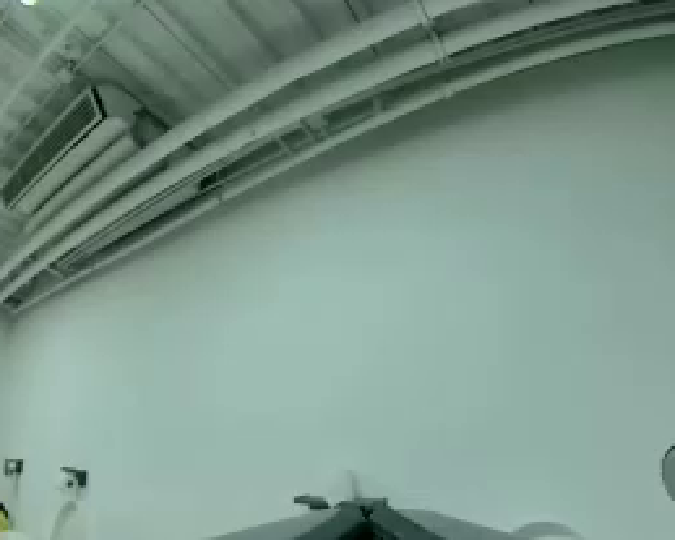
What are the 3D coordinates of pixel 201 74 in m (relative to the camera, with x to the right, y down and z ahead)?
(-0.723, -1.051, 1.987)

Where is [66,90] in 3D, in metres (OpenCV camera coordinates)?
(-1.553, -1.065, 1.979)

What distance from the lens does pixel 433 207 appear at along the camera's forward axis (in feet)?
5.120

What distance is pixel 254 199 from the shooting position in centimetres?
221.8

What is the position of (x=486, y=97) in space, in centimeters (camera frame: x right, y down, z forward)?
(66.3, -79.9, 167.7)

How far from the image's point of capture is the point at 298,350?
1.598 metres

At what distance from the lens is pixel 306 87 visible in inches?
78.37

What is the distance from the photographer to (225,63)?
6.393ft

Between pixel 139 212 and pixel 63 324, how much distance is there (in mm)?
1425

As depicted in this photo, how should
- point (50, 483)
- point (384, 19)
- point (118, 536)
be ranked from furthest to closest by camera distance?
point (50, 483)
point (118, 536)
point (384, 19)

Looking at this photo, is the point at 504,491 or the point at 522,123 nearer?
the point at 504,491

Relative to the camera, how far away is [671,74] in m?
1.251

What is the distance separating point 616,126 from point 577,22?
56.7 centimetres

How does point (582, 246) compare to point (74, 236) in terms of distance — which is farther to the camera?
point (74, 236)

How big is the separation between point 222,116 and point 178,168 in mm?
464

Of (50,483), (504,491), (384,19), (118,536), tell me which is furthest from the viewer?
(50,483)

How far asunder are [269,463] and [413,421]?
623 mm

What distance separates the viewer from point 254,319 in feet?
5.936

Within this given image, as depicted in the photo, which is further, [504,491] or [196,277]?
[196,277]

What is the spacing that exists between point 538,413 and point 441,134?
4.091ft

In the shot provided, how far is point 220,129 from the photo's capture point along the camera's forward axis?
7.216ft

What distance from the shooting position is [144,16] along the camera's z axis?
5.536 feet

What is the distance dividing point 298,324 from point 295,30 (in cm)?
141.0
